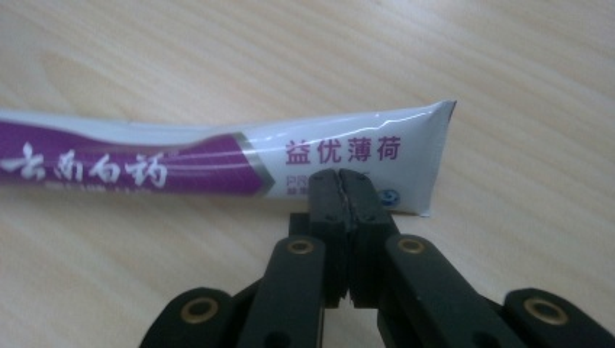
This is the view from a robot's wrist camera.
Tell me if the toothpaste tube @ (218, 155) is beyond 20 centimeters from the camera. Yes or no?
No.
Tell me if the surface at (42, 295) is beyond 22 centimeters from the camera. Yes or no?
No.
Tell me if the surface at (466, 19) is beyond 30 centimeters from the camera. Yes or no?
No.
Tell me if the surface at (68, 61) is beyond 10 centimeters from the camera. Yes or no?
Yes.
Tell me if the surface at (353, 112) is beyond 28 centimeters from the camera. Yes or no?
No.
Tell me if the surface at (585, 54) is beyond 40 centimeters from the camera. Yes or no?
No.
